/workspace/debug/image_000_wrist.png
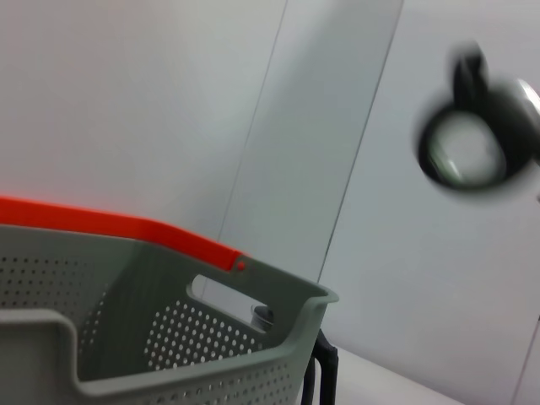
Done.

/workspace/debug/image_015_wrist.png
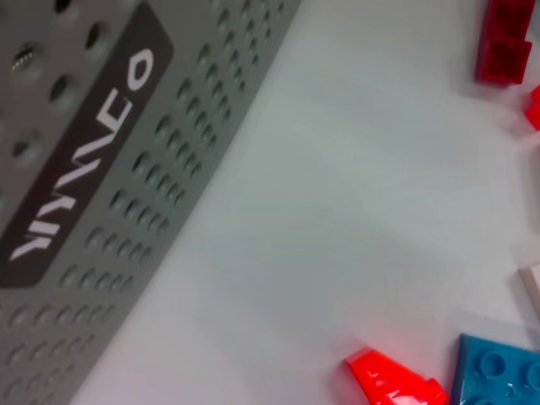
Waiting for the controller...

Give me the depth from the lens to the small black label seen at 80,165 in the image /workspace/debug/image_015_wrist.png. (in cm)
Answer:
9.7
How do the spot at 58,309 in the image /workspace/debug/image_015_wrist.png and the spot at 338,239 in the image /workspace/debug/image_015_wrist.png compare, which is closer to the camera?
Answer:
spot at 58,309 in the image /workspace/debug/image_015_wrist.png
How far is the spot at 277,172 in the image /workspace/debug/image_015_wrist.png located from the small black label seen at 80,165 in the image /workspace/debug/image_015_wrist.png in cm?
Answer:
11.1
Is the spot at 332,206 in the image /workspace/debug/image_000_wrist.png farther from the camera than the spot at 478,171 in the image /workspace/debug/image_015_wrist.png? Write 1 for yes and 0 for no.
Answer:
1
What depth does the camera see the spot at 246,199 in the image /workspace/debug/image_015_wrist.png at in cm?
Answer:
20.0
